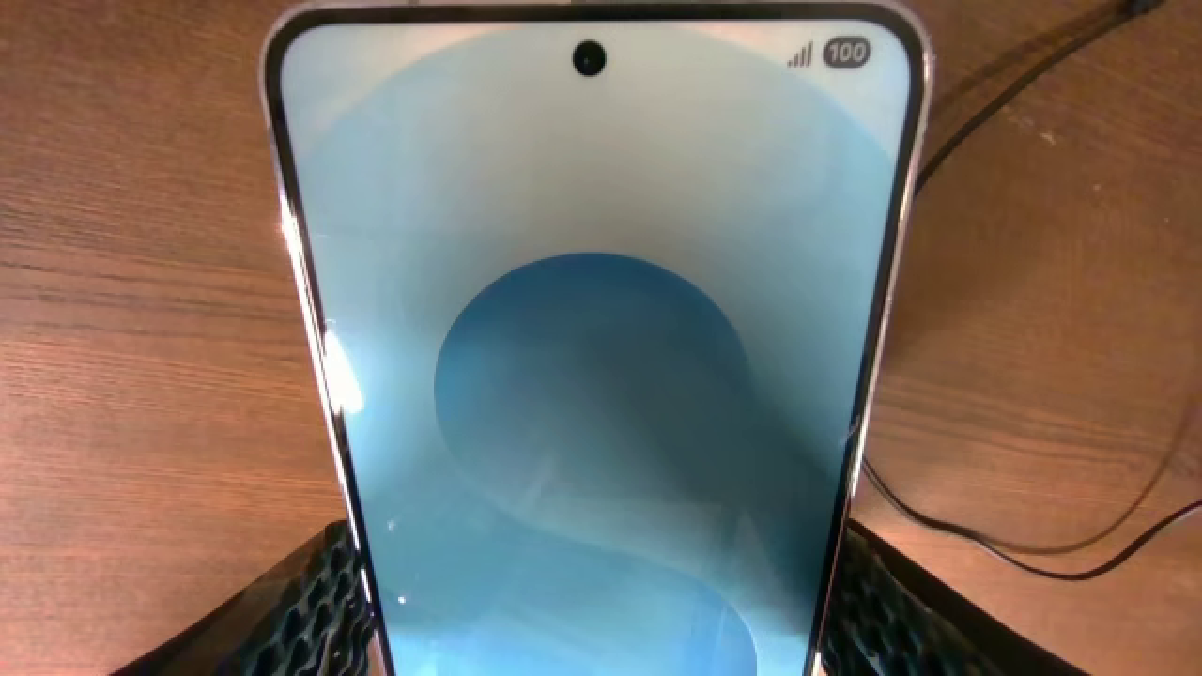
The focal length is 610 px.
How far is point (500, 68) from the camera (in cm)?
6.5
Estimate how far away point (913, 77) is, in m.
0.06
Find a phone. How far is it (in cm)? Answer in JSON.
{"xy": [594, 181], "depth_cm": 6.9}
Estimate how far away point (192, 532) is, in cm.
26.2
